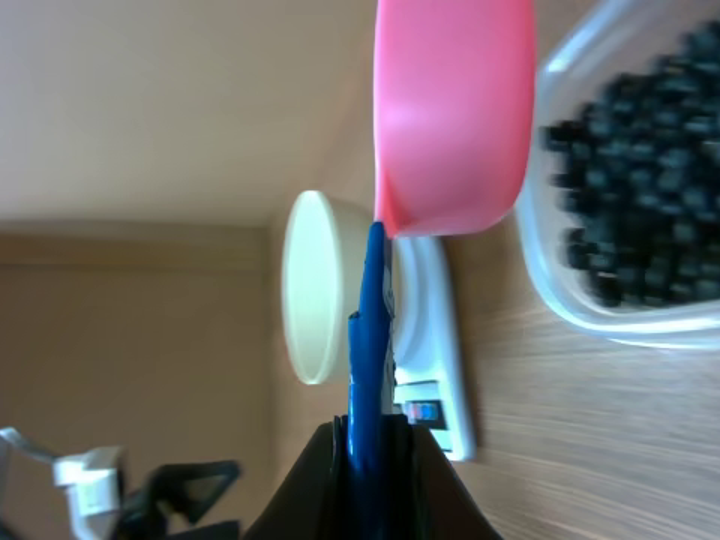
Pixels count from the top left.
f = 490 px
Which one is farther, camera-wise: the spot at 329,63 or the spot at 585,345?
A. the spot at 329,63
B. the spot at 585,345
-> A. the spot at 329,63
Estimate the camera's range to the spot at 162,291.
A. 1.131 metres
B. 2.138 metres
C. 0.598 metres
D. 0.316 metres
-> A. 1.131 metres
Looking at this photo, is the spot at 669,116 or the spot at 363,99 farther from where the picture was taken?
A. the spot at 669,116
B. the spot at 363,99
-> B. the spot at 363,99
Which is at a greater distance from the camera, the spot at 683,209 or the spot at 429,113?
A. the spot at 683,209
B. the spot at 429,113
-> A. the spot at 683,209
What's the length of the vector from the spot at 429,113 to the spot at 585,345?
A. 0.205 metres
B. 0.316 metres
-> A. 0.205 metres
